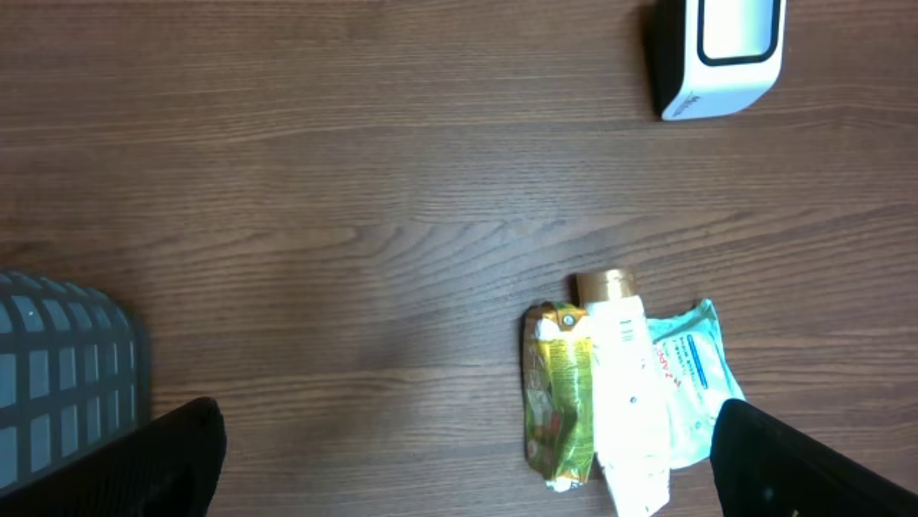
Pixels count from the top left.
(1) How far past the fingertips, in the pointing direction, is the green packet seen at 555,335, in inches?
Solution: 9.0
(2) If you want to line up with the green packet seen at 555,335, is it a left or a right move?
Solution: right
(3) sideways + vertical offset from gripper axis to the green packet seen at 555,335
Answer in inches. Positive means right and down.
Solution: [2.9, 5.5]
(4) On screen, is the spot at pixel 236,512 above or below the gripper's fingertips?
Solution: below
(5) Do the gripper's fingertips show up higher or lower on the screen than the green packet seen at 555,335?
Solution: lower
